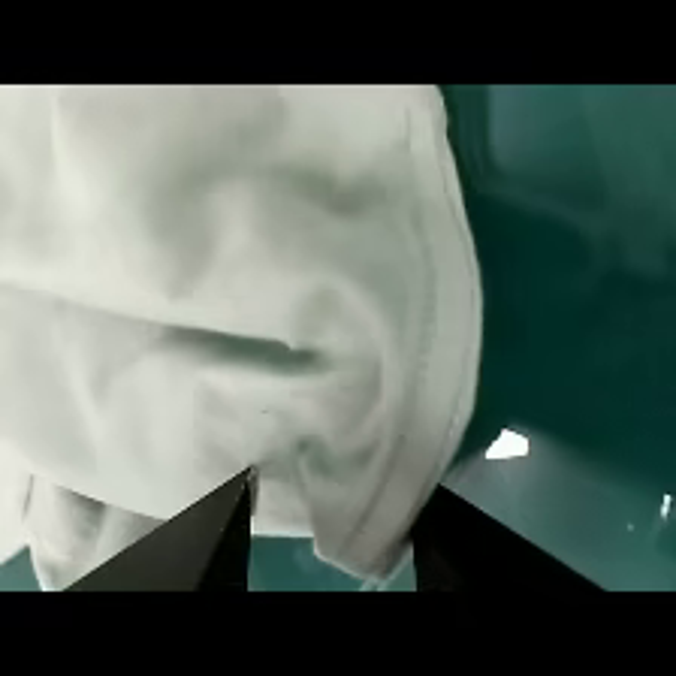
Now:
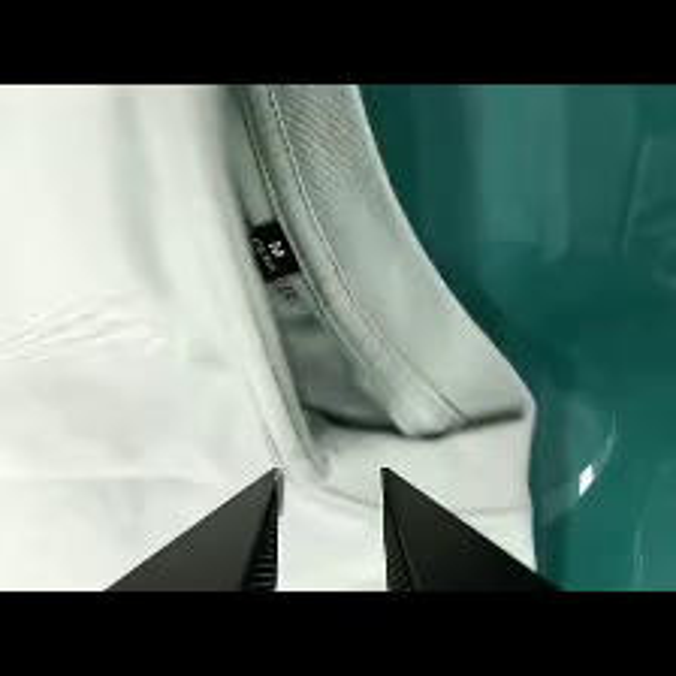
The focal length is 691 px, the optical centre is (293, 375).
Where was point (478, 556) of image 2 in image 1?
on the gripper
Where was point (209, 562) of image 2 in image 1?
on the gripper
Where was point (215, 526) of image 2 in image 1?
on the gripper
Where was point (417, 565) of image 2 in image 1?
on the gripper
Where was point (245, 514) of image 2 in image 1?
on the gripper
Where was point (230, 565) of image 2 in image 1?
on the gripper
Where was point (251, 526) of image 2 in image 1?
on the gripper
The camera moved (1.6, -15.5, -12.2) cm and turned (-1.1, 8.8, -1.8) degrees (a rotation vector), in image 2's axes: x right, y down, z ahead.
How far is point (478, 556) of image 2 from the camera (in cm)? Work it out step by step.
Same point in image 1: it moves with the camera, so can't triangulate
Depth by eye ~ 11.6 cm
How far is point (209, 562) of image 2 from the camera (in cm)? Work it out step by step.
Same point in image 1: it moves with the camera, so can't triangulate
Depth by eye ~ 11.8 cm
